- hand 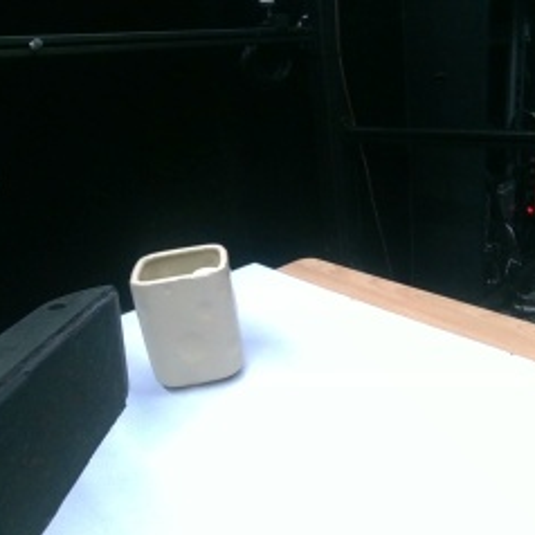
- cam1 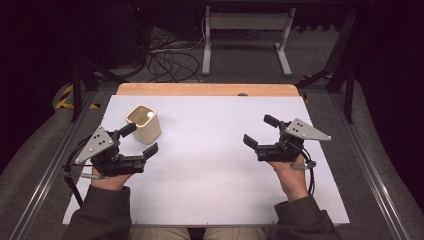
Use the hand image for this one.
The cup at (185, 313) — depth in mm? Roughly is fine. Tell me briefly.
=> About 414 mm.
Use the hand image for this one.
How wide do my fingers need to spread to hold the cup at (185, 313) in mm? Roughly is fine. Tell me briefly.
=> It measures about 82 mm.
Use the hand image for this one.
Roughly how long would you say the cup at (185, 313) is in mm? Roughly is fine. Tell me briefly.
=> 134 mm end to end.
